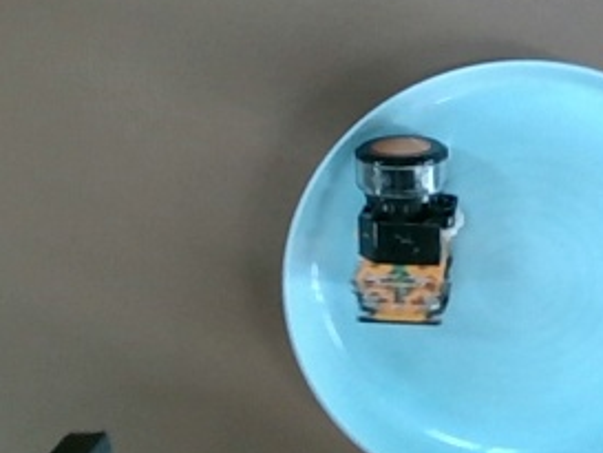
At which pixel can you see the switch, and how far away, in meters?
(403, 233), 0.310 meters

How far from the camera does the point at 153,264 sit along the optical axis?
0.371m

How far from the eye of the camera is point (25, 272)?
38.4cm

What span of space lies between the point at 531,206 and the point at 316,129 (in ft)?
0.293

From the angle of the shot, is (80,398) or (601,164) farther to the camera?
(80,398)

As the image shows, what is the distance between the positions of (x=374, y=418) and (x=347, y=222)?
3.34 inches

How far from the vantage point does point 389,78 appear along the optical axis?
0.325 metres

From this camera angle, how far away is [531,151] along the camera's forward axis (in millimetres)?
318

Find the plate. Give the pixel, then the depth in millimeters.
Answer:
(599, 323), 337 millimeters

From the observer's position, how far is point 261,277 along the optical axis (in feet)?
1.193

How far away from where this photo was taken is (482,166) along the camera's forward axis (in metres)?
0.324

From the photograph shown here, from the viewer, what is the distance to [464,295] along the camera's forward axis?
0.345 m

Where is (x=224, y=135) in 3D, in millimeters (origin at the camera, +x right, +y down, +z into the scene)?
(-30, -36, 346)

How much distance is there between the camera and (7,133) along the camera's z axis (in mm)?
364

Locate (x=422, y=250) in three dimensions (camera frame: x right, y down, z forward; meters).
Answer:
(0.045, 0.009, 0.311)

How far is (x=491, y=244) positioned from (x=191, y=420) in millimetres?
156

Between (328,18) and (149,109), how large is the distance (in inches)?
3.20

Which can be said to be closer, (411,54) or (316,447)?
(411,54)

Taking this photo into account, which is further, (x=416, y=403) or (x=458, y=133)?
(x=416, y=403)
